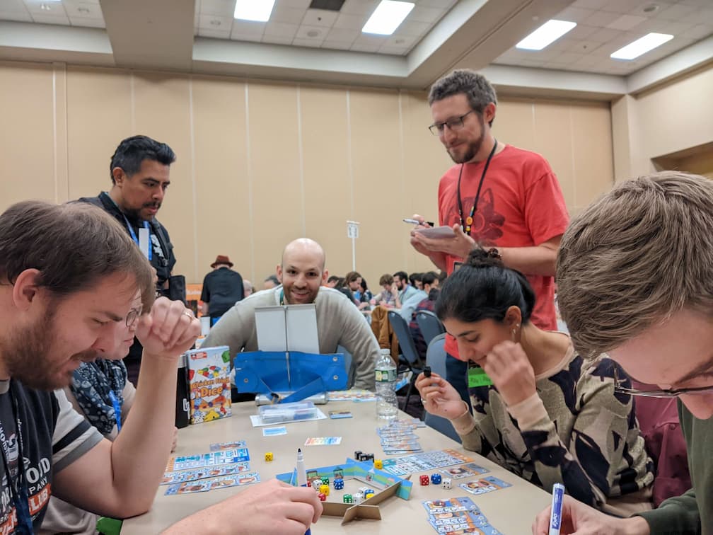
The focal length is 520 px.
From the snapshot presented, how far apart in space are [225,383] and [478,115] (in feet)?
4.80

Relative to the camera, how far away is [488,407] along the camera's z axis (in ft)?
5.41

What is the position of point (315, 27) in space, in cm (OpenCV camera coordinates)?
(-56, -333, 721)

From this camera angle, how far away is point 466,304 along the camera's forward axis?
5.18 ft

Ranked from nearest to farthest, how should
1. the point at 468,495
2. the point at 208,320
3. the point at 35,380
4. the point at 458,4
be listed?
the point at 35,380 < the point at 468,495 < the point at 208,320 < the point at 458,4

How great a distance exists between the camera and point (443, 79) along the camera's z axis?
2135mm

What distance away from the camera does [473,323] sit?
5.18 feet

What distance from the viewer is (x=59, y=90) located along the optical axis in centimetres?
749

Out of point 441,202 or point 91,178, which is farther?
point 91,178

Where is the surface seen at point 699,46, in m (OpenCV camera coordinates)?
(5.48, -3.53, 8.30)

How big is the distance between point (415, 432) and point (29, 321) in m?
1.19

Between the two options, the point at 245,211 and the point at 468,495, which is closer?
the point at 468,495

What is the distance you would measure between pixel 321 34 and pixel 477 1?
7.69 ft

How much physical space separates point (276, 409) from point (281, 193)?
6682mm

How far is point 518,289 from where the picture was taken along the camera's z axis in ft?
5.32

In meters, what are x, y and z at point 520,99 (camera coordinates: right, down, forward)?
(3.03, -3.10, 9.58)

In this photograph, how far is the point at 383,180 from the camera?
8.87 m

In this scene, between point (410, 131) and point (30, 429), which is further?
point (410, 131)

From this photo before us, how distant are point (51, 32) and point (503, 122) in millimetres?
7263

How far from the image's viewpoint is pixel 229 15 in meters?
6.83

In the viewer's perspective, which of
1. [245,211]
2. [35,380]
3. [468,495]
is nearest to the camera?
[35,380]

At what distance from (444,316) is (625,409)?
1.84 ft

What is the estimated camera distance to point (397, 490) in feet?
4.00
